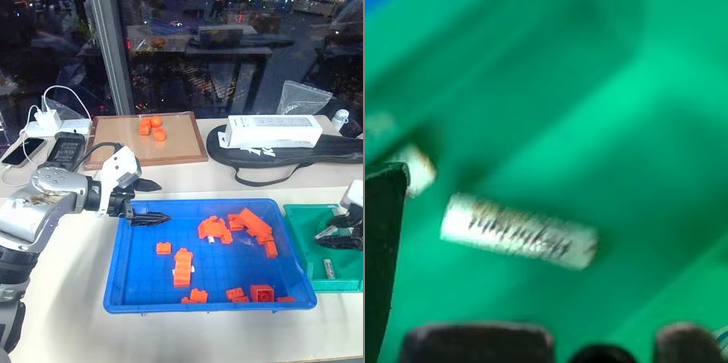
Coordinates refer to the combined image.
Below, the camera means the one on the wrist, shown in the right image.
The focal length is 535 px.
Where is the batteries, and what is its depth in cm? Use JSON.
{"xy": [518, 232], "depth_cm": 17.5}
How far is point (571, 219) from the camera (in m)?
0.180
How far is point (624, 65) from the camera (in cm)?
17.4
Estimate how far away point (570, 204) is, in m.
0.180
